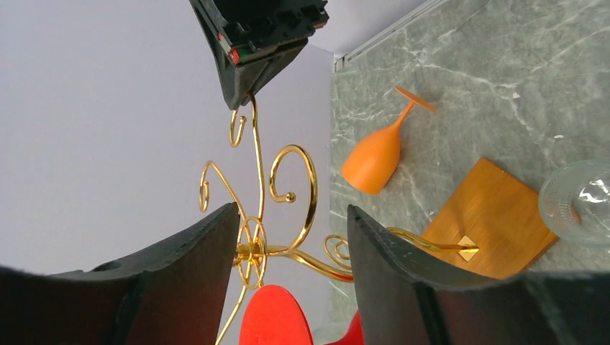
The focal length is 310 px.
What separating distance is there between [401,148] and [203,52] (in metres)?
0.408

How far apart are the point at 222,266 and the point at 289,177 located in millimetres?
535

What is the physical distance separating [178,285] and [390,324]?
0.177 feet

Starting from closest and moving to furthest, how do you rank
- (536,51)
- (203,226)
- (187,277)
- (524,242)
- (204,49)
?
(187,277)
(203,226)
(524,242)
(536,51)
(204,49)

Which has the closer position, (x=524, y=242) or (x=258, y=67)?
(x=258, y=67)

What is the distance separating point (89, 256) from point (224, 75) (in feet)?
1.278

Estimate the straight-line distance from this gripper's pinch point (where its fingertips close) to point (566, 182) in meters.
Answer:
0.272

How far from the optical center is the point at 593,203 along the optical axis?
0.303 m

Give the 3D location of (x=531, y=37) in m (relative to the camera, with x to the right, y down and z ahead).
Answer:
(0.287, -0.172, 0.386)

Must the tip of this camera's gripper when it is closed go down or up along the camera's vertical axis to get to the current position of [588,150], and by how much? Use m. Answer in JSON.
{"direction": "up", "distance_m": 0.043}

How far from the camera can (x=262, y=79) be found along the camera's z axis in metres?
0.227

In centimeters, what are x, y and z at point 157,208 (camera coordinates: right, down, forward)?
(-24.3, 5.7, 51.0)

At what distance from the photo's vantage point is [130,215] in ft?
1.601

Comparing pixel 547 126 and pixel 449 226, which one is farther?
pixel 449 226

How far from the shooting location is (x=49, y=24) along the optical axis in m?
0.462

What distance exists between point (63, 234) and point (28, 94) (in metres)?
0.207

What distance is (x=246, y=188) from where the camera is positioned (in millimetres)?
599

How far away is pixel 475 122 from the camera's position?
43.4 centimetres

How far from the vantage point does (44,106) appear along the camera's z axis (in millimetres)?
447

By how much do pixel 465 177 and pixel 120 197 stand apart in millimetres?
519

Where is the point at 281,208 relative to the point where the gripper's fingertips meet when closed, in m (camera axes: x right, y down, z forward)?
(-0.040, 0.052, 0.485)

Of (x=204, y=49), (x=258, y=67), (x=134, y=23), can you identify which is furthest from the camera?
(x=204, y=49)

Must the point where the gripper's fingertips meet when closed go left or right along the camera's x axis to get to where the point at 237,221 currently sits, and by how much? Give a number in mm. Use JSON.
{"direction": "left", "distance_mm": 25}

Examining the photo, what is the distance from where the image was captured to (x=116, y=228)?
476 mm

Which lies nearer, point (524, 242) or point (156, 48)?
point (524, 242)

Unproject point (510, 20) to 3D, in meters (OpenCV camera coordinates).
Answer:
(0.275, -0.206, 0.410)

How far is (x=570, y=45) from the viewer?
1.154 feet
